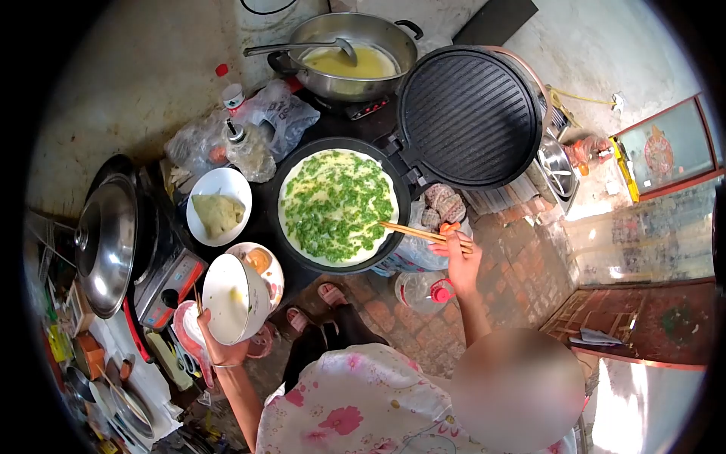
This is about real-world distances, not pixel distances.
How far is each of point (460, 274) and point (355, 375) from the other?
0.24 meters

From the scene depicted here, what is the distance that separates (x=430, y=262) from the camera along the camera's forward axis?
66.9 cm

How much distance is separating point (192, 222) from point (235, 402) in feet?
1.45

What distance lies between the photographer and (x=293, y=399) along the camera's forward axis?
0.991ft

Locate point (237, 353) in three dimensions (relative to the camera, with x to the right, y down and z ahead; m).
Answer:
(-0.249, 0.205, 0.319)

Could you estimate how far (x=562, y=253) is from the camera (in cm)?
186.4

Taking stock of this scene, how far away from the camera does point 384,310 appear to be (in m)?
1.31

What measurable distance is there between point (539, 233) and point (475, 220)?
0.90 m

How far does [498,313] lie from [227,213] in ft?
5.84

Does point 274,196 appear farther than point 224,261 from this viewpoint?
Yes

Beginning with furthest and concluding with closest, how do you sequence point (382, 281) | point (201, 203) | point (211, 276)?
point (382, 281)
point (201, 203)
point (211, 276)

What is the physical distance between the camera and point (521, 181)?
3.433ft

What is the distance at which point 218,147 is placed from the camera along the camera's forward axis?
1.501 feet

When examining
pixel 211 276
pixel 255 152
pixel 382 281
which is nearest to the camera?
pixel 211 276

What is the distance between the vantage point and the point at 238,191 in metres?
0.51

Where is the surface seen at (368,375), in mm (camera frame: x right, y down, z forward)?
(-14, 193, 284)

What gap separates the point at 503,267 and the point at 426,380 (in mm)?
1610

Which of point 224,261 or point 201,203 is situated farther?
point 201,203

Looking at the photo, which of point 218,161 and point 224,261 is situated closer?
point 224,261

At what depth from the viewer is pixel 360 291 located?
1.29 metres

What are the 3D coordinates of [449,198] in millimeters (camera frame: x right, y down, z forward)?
(226, -125, 706)

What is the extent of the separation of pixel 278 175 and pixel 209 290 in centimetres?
30.3

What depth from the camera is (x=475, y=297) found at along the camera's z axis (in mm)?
370
